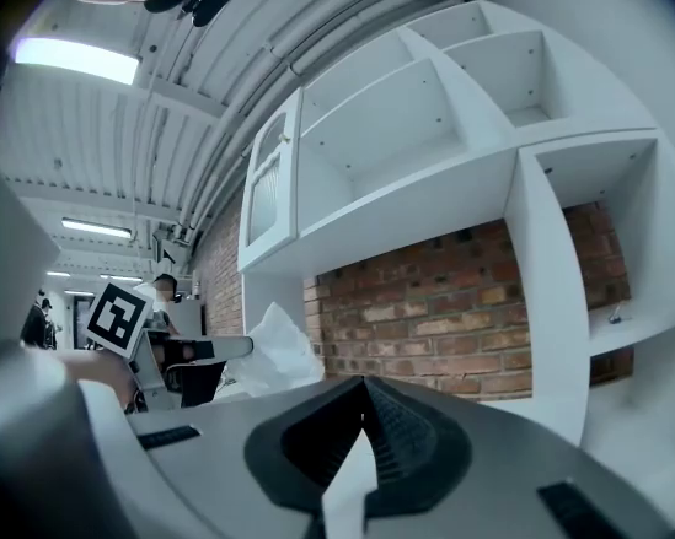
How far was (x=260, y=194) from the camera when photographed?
0.558 meters

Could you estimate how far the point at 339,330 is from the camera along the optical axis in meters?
0.668

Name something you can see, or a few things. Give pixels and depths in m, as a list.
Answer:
- tissue (276, 351): 0.216 m

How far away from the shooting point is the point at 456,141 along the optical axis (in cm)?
40.6

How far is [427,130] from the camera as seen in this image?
43.6cm

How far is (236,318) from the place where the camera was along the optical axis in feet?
4.476

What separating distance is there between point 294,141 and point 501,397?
2.837 ft

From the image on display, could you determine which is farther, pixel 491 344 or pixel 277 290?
pixel 277 290

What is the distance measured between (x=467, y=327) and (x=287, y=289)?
592 mm

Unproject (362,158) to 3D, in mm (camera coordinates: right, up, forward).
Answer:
(72, 360, 558)

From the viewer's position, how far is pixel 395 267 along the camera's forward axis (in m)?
0.556

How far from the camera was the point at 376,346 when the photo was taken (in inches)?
22.04

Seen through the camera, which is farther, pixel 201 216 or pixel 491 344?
pixel 201 216

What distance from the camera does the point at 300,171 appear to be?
1.471ft

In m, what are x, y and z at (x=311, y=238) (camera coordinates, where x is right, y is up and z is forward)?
(-0.056, 0.066, 0.402)

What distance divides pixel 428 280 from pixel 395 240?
159mm

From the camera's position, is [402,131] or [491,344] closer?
[491,344]

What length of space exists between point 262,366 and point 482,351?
487mm
